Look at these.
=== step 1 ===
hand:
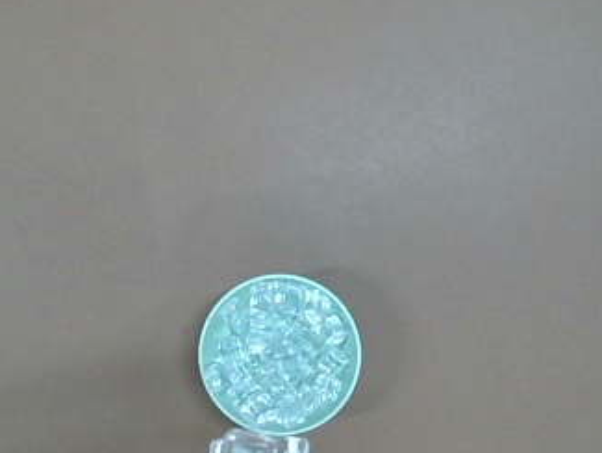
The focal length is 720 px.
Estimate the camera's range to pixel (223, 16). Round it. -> roughly 64 centimetres
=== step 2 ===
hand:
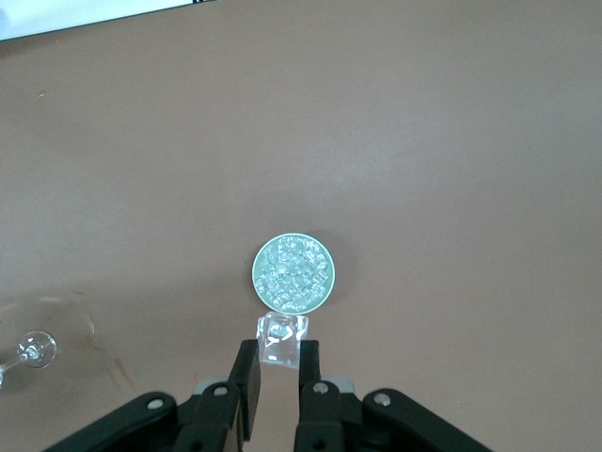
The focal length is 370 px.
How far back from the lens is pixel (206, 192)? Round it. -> roughly 64 centimetres
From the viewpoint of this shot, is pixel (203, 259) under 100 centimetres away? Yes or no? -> yes
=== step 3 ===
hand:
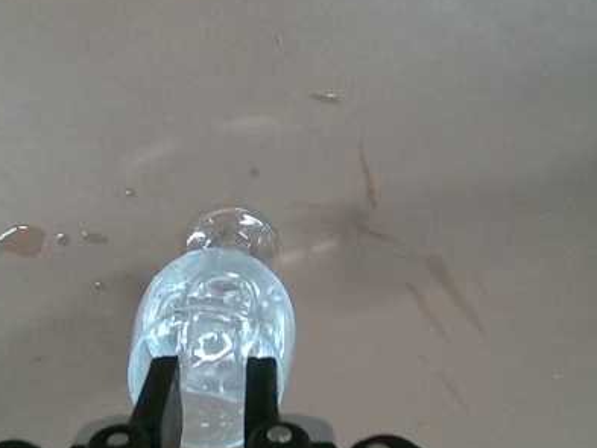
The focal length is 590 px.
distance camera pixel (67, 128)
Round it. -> roughly 41 centimetres
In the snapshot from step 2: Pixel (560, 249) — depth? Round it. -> roughly 63 centimetres
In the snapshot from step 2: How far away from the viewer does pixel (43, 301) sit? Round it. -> roughly 65 centimetres
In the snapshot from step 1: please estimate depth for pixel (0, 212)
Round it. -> roughly 64 centimetres
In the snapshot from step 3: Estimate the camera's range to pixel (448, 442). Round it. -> roughly 48 centimetres
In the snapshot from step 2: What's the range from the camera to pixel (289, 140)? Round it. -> roughly 63 centimetres
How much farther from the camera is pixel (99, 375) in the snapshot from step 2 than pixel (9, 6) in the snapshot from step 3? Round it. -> 27 centimetres
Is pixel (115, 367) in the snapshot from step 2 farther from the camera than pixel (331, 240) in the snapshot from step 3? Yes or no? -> yes
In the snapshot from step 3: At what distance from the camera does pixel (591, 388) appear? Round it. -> roughly 47 centimetres
